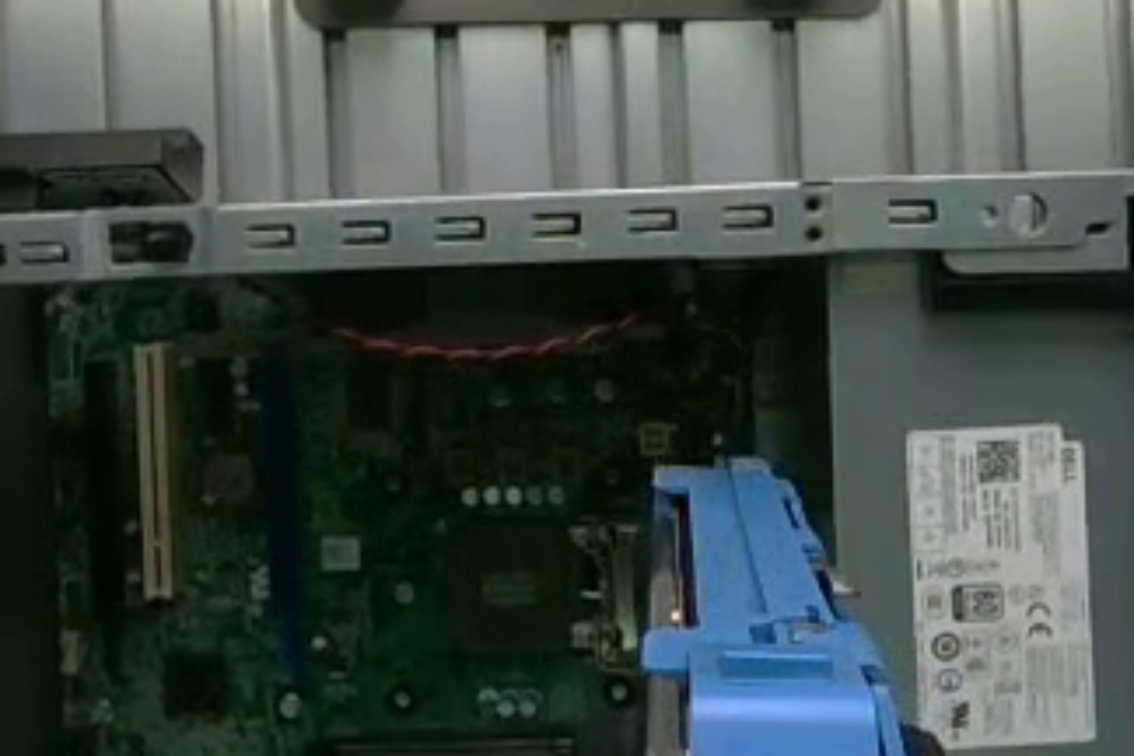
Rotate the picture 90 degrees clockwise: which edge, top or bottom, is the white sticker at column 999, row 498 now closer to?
bottom
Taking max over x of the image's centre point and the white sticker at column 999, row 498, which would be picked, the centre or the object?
the object
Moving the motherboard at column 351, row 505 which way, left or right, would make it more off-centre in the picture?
left
